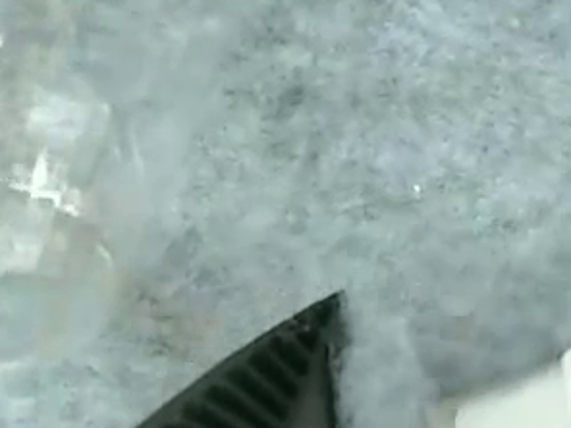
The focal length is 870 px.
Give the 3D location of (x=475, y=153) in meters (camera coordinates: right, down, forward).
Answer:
(0.028, -0.009, 0.125)

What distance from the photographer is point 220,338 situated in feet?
0.509

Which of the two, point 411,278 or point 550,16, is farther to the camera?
point 411,278

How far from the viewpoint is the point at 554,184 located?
0.125 metres

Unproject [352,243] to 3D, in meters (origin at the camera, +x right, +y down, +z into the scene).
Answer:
(0.011, 0.005, 0.139)

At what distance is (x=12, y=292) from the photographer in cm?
15.9

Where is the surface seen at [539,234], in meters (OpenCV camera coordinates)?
(0.039, 0.003, 0.130)

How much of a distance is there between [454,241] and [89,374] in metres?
0.074

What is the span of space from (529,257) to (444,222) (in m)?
0.015

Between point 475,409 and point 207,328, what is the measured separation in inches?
1.90

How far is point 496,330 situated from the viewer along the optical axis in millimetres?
142

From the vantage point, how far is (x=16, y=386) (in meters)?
0.172

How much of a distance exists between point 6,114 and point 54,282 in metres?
0.032

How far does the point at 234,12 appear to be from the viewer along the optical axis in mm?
122

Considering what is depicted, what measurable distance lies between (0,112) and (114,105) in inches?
0.73

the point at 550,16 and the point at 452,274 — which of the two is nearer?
the point at 550,16

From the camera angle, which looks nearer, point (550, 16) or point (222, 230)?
point (550, 16)

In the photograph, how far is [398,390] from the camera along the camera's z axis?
154mm

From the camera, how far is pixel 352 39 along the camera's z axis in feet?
0.393

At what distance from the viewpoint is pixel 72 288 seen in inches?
6.13
